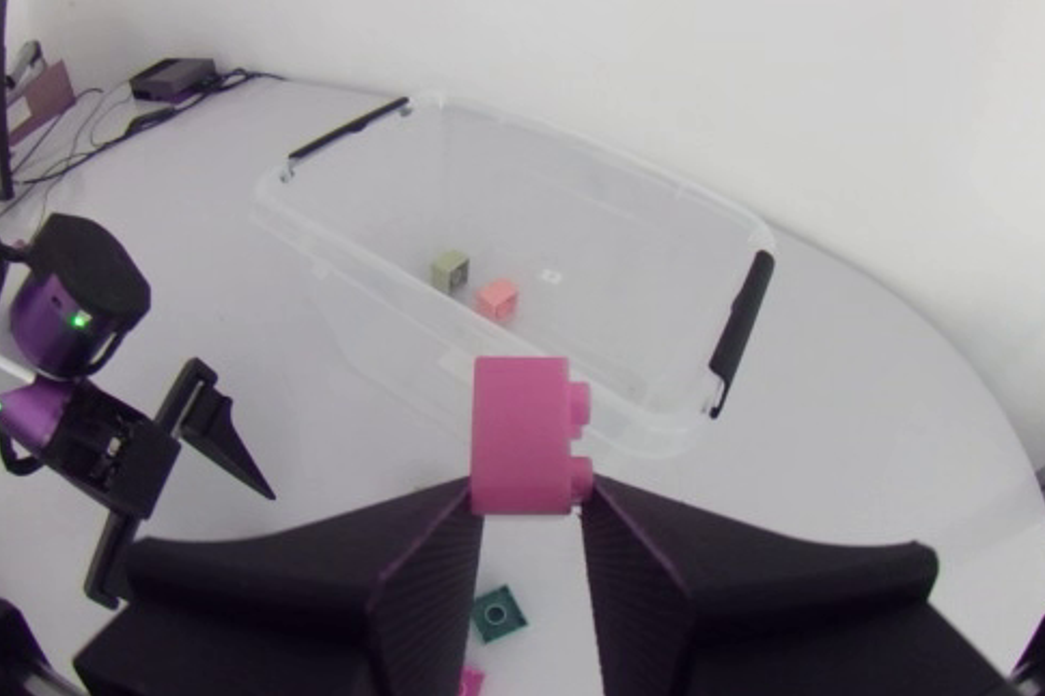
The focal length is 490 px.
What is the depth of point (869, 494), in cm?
36.9
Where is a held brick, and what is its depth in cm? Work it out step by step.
Pixel: (526, 434)
Edges: (531, 356), (531, 513)
Span in the image = 513 - 356 = 157 px
Physical span ≈ 3.1 cm
Distance = focal length · physical span / span in the image = 490 · 3.1 / 157 = 9.7 cm
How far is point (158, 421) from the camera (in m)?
0.219
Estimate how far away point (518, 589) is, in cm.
30.0
